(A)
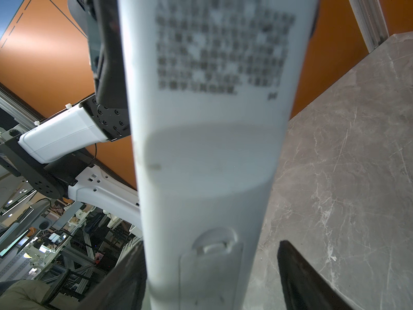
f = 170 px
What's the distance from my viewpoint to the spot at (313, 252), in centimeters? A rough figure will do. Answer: ~28 cm
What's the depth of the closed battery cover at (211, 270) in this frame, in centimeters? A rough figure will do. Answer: ~7 cm
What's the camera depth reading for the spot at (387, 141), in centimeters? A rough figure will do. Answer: ~30 cm
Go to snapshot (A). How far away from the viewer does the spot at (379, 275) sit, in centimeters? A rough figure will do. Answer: ~21 cm
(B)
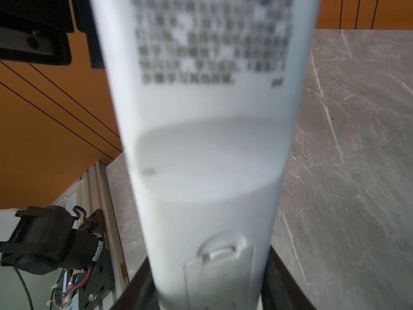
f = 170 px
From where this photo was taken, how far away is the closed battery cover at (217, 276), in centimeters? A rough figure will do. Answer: ~6 cm
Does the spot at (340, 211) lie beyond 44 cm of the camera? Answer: no
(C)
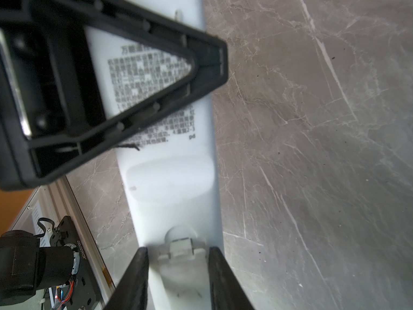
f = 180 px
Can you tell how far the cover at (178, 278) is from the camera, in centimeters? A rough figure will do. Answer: ~10 cm
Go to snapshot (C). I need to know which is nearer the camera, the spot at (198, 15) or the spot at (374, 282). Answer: the spot at (198, 15)
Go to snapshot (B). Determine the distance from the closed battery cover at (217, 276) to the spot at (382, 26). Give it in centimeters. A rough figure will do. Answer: ~59 cm
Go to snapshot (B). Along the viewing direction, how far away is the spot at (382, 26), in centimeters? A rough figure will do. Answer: ~36 cm
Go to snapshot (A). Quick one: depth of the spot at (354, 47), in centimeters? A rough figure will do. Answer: ~56 cm
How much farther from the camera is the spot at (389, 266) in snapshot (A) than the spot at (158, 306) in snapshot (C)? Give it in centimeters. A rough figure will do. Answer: 10 cm
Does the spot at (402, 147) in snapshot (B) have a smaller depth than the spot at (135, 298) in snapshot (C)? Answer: no
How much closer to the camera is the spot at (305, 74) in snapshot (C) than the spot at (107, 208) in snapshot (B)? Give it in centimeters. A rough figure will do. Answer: 19 cm
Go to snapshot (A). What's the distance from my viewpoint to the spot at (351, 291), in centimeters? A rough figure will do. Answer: ~22 cm
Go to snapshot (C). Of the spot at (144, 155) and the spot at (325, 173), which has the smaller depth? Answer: the spot at (144, 155)
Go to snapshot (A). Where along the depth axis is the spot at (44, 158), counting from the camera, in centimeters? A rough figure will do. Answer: ~30 cm
